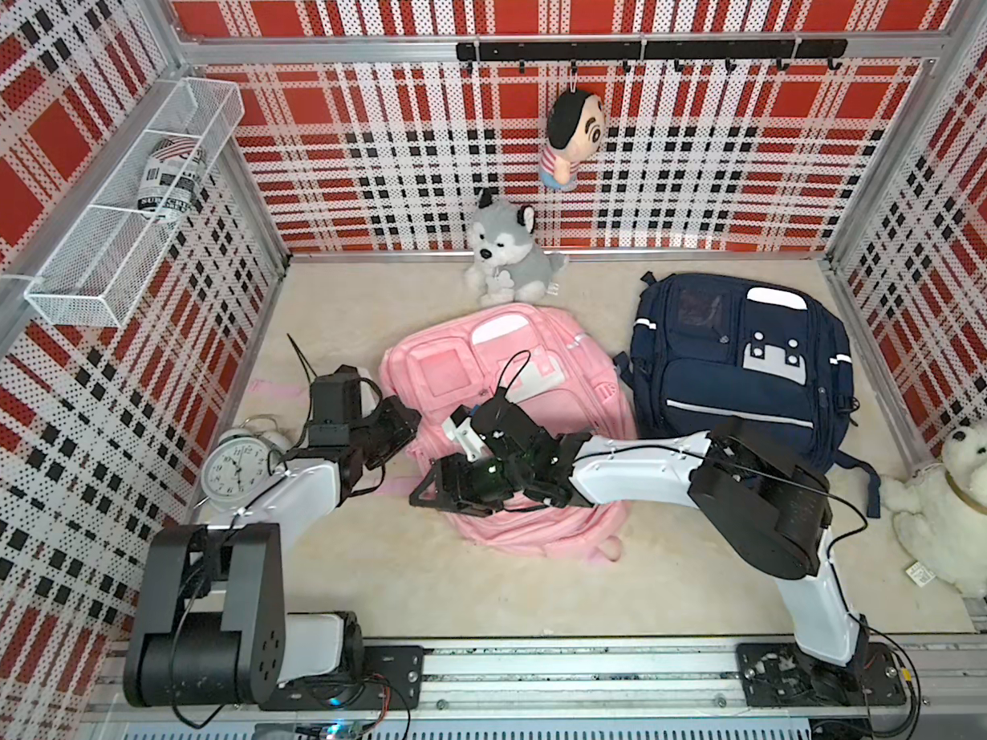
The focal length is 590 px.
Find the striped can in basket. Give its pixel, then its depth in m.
(170, 182), 0.748 m
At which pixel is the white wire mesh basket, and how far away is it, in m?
(97, 270), 0.702 m
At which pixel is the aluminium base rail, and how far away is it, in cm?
(665, 676), 76.0 cm
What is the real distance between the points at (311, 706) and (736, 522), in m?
0.590
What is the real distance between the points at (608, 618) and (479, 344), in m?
0.462
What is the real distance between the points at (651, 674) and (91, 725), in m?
0.700
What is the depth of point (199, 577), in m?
0.472
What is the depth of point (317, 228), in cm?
123.7
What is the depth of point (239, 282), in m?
1.137
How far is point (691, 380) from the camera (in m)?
0.986
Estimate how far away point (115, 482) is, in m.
0.786
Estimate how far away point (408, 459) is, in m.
0.882
